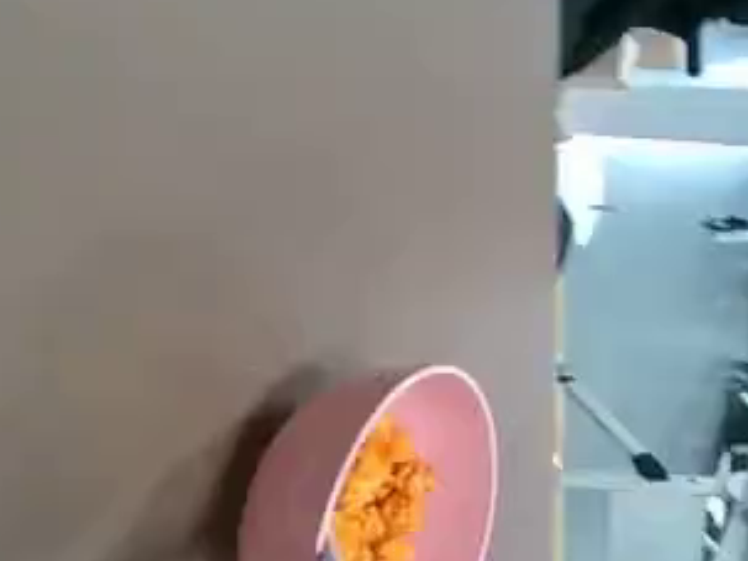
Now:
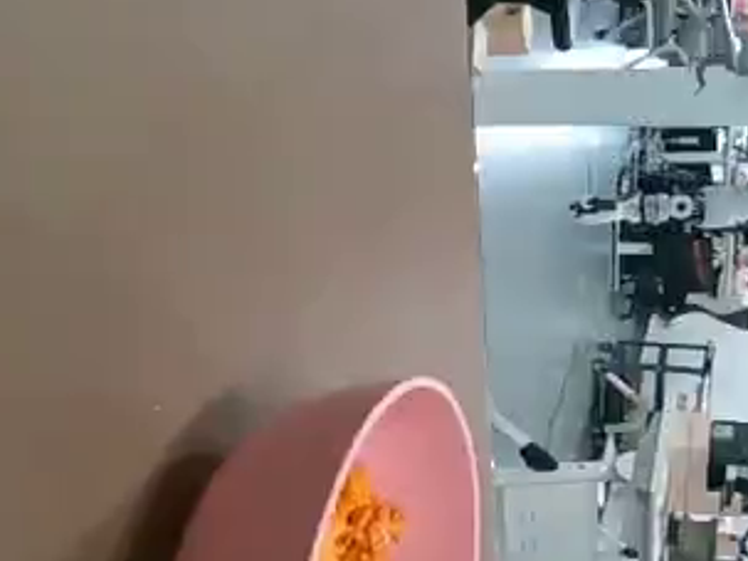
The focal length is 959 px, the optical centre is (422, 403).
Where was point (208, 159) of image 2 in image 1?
[305, 194]
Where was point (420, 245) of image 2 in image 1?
[492, 262]
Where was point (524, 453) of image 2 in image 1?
[637, 461]
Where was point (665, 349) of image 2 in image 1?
out of view
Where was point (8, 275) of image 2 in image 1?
[154, 272]
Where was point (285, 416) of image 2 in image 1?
[339, 387]
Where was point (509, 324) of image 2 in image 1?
[641, 333]
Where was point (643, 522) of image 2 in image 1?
out of view
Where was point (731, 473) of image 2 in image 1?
out of view
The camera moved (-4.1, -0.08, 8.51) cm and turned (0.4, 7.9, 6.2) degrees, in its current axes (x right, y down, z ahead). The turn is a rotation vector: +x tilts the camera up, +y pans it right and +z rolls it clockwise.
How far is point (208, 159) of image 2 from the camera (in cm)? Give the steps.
In image 1: (305, 194)
Lens distortion: small
Corrected for the turn = (305, 194) rotated by (-0.4, -7.9, -6.2) degrees = (146, 217)
Disparity in x = 146 - 208 = -62 px
Pixels from centre = 146 - 422 = -276 px
Depth = (focal length * move right - pixels from centre * move ahead) / disparity = (959 * (-4.1) - (-276) * 8.51) / (-62) = (-3931.9 - (-2348.76)) / (-62) = -1583.14 / (-62) = 25.5 cm
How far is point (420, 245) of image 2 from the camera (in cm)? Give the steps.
In image 1: (492, 262)
Lens distortion: small
Corrected for the turn = (492, 262) rotated by (-0.4, -7.9, -6.2) degrees = (345, 269)
Disparity in x = 345 - 420 = -75 px
Pixels from centre = 345 - 422 = -77 px
Depth = (focal length * move right - pixels from centre * move ahead) / disparity = (959 * (-4.1) - (-77) * 8.51) / (-75) = (-3931.9 - (-655.27)) / (-75) = -3276.63 / (-75) = 43.7 cm
